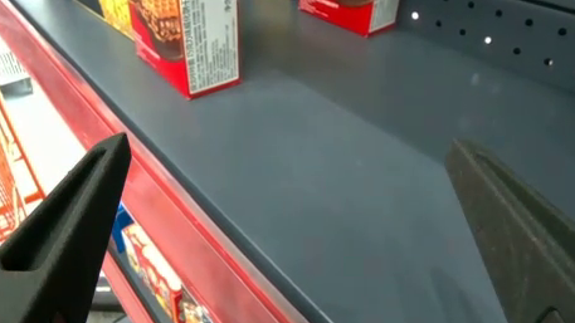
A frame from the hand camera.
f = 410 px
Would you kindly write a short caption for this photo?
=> Gripper over a mostly empty store shelf
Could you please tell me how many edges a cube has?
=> A cube has twelve edges.
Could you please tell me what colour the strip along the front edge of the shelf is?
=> The strip along the front edge of the shelf is red.
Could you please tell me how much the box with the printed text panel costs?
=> I'm sorry, but I can't tell the price of the box from this photo.
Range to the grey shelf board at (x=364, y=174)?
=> The camera is 21.6 centimetres from the grey shelf board at (x=364, y=174).
